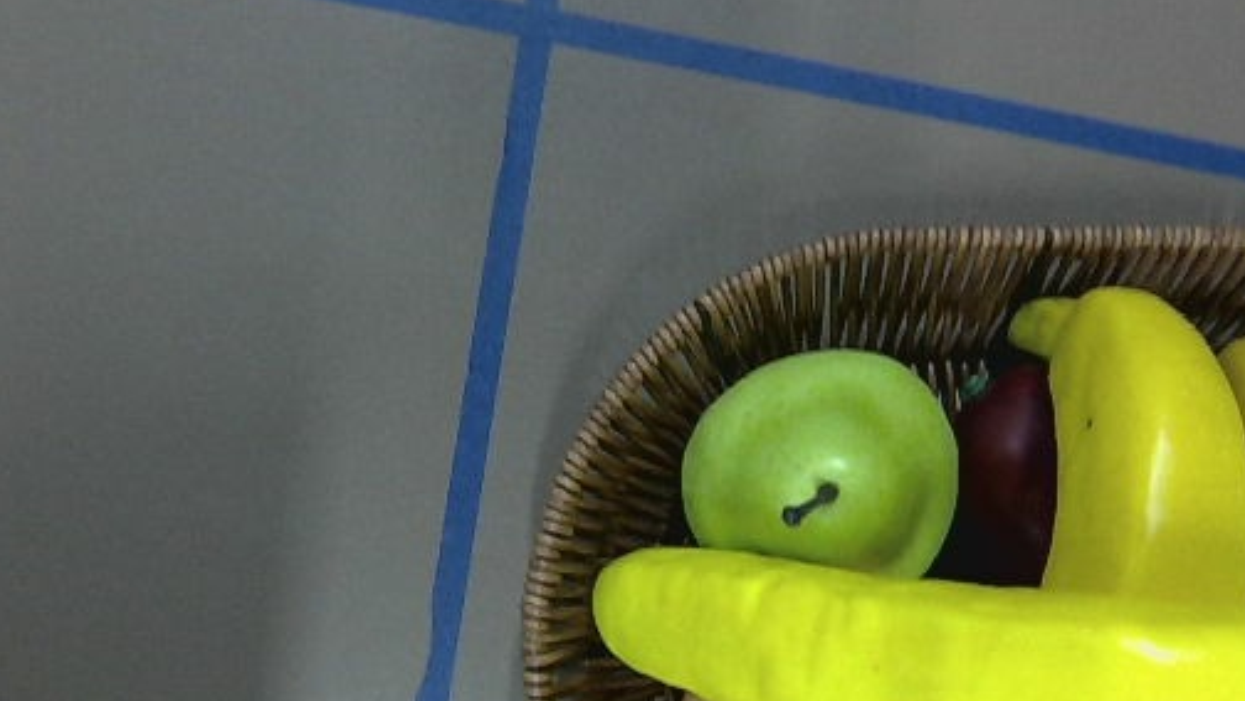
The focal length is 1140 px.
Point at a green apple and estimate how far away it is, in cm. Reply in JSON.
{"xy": [826, 455], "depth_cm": 29.7}
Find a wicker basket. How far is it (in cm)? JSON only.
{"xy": [930, 299], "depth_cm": 34.0}
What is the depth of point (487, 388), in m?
0.353
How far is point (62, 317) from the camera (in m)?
0.339
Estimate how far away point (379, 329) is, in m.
0.349
